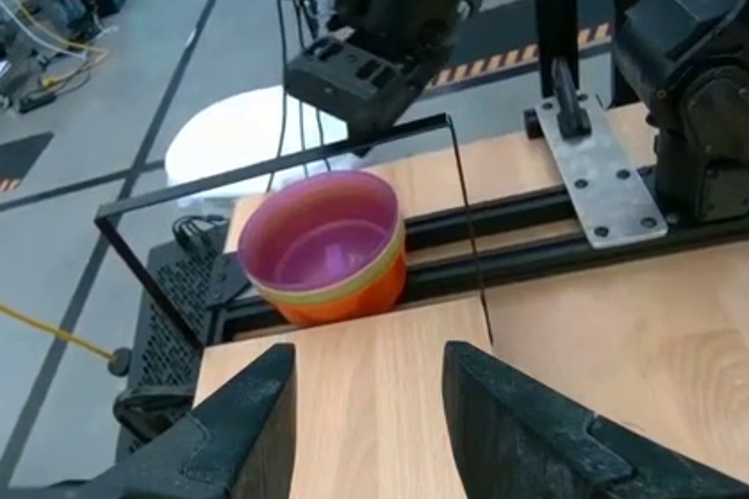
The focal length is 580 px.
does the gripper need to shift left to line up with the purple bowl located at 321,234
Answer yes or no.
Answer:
yes
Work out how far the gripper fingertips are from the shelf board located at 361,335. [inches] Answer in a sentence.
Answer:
The separation between the fingertips and the shelf board located at 361,335 measures 10.8 inches.
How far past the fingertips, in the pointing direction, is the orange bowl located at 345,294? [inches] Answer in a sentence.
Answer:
In the pointing direction, the distance still to close between the jaws and the orange bowl located at 345,294 is 10.7 inches.
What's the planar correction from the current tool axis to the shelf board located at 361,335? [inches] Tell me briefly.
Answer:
Shift 0.6 inches right and 4.4 inches down.
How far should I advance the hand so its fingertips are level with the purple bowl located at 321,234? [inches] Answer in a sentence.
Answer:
To be level with the purple bowl located at 321,234, the gripper must still advance 13.8 inches.
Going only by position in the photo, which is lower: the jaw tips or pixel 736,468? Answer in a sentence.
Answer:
In the photo, pixel 736,468 appears lower than the jaw tips.
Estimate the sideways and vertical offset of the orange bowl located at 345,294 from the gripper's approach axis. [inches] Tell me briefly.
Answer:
Move the gripper 0.2 inches right and 3.6 inches down.
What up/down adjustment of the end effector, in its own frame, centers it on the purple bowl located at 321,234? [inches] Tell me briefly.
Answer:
Go 2.8 inches down.
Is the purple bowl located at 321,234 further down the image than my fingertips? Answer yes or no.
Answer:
No.
